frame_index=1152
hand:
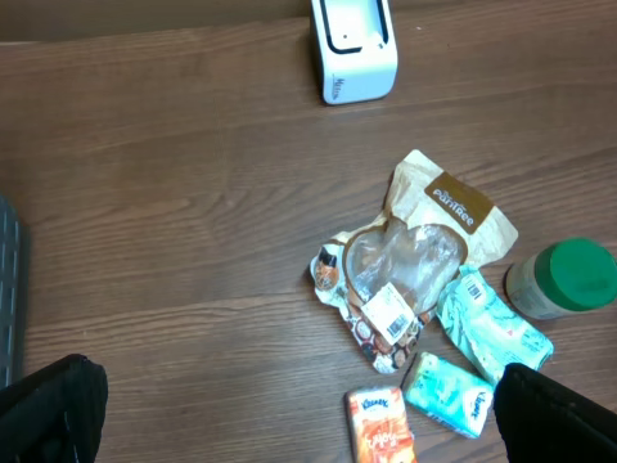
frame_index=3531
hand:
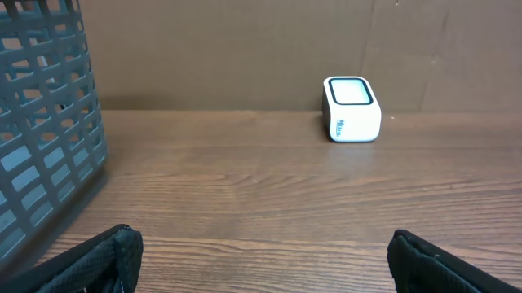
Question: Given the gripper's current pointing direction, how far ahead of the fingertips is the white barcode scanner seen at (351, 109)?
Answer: 37.3 cm.

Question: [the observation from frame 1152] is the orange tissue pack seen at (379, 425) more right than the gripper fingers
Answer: Yes.

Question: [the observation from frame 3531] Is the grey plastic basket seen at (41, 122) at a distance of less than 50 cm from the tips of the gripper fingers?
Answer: Yes.

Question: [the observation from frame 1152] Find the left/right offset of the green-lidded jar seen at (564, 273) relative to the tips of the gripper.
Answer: Right: 24.2 cm.

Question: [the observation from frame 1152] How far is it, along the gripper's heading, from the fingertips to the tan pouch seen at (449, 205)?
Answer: 34.5 cm.

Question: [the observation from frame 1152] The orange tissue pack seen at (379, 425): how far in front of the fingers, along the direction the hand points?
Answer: 19.5 cm.

